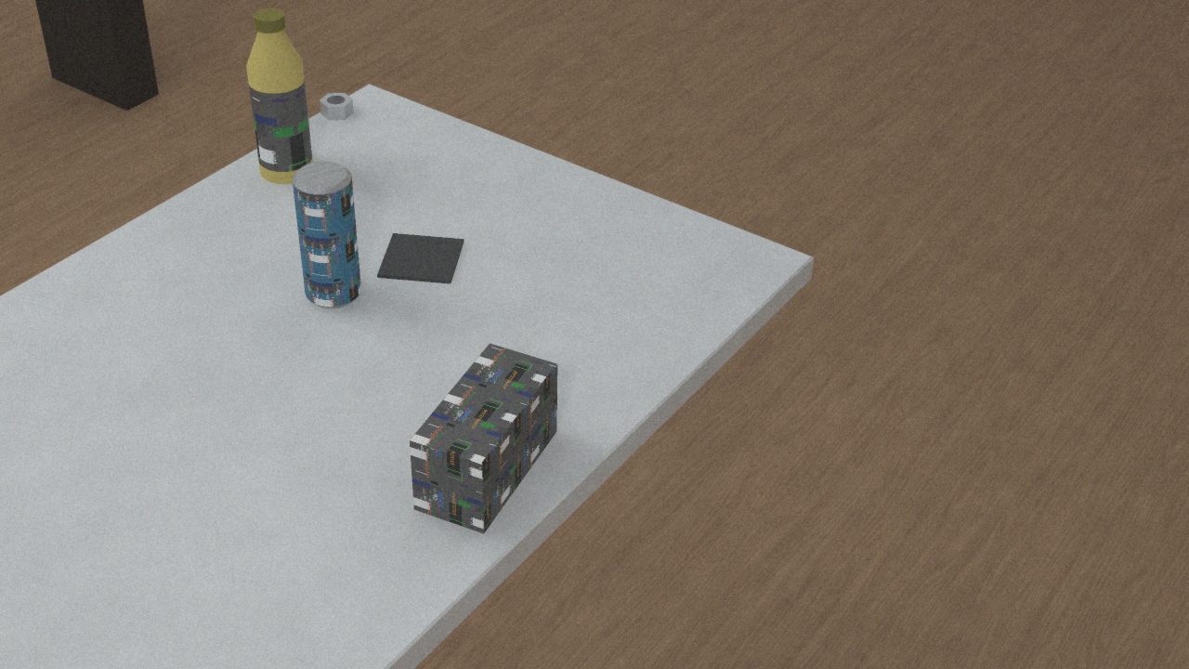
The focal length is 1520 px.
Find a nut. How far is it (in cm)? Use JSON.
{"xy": [336, 106], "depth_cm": 169.6}
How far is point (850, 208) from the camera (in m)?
3.019
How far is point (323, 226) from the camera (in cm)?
136.7
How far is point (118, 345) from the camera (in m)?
1.377
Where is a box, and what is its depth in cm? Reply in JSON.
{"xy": [484, 438], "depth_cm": 117.6}
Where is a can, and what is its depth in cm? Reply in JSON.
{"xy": [327, 233], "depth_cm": 137.3}
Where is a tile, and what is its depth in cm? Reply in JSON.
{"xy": [421, 258], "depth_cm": 149.0}
